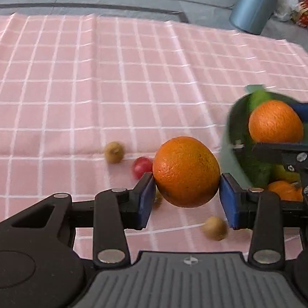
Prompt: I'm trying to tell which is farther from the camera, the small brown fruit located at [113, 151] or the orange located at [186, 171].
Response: The small brown fruit.

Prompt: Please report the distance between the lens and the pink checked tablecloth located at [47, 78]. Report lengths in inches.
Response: Roughly 13.8 inches.

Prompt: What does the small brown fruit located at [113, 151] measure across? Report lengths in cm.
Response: Roughly 2.6 centimetres.

